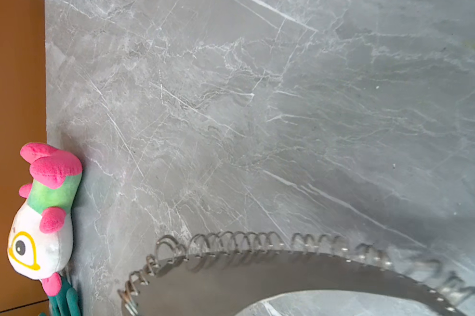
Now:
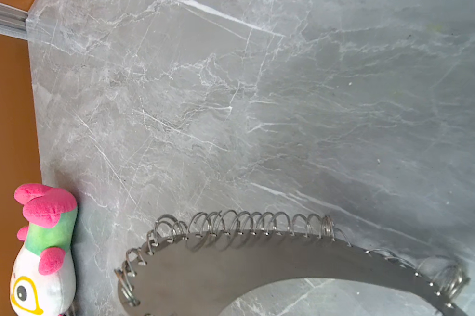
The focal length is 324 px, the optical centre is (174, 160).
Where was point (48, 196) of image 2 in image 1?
[55, 157]
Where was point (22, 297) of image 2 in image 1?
[21, 251]
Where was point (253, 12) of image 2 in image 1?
[289, 2]
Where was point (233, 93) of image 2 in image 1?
[257, 81]
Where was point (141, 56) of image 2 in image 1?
[166, 30]
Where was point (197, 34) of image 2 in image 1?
[227, 16]
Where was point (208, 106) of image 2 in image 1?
[230, 90]
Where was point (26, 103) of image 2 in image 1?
[37, 61]
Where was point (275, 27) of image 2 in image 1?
[309, 20]
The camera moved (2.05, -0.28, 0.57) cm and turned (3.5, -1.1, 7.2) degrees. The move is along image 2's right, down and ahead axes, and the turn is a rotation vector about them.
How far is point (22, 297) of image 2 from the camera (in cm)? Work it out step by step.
Match in image 1: (21, 251)
Lens distortion: small, but non-square pixels can throw off triangulation
Depth ≈ 45.1 cm
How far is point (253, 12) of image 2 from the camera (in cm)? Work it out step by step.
Match in image 1: (289, 2)
Lens distortion: small, but non-square pixels can throw off triangulation
Depth ≈ 27.8 cm
